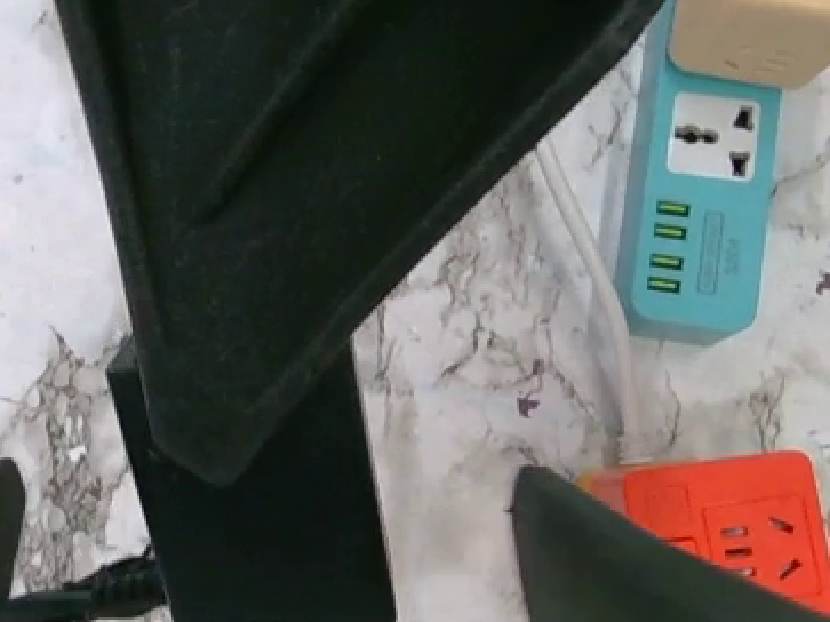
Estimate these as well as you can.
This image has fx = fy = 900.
Gripper needs clearance from the blue adapter. Right or left?
left
Would the gripper's fingertips be past the blue adapter after a 300mm push forward? Reply YES or NO.
YES
